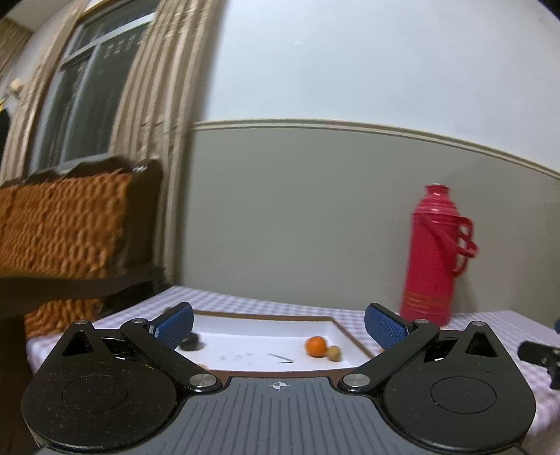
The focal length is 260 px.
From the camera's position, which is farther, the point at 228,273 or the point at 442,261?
the point at 228,273

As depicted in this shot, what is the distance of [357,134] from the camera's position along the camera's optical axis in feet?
2.45

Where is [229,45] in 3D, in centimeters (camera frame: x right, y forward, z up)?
(-20.7, 84.2, 80.6)

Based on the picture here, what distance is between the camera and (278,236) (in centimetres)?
79.1

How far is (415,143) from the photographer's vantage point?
715mm

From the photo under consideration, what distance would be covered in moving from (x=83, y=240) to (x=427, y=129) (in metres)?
1.19

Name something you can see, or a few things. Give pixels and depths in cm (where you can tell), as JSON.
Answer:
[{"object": "dark fruit", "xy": [191, 343], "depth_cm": 40.5}, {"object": "small tan fruit", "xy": [334, 352], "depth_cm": 40.5}, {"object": "orange", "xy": [316, 345], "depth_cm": 41.6}, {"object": "checked table", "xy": [497, 325]}]

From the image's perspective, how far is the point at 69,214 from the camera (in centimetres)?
69.5

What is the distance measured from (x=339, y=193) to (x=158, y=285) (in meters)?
0.64

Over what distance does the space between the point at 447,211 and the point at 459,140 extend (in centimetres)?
34.8

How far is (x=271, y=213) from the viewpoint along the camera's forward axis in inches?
31.25

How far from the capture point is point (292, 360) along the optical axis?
404 mm

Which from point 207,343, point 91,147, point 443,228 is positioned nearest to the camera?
point 207,343

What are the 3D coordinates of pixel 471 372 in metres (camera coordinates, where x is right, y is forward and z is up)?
(0.055, 0.053, -0.038)

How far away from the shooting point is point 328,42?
2.551 feet

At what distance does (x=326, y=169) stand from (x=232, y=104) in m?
0.42

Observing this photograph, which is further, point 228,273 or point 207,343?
point 228,273

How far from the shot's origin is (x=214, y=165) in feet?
2.70
